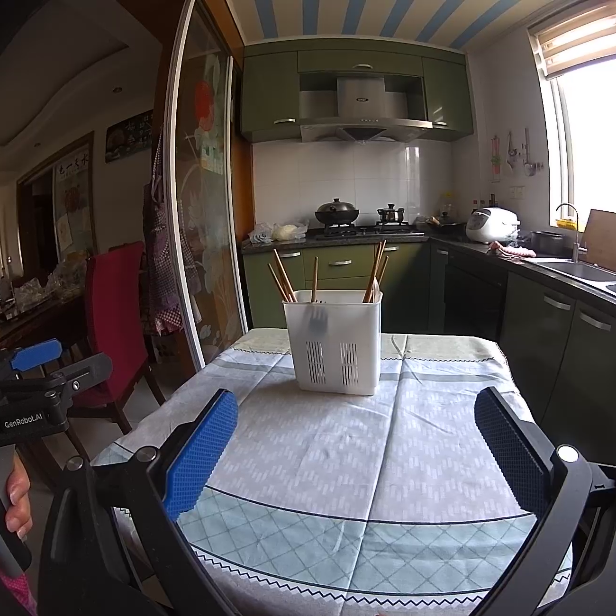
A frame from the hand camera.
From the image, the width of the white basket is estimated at 138 millimeters.
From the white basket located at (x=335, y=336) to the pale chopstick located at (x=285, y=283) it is 108 millimeters.
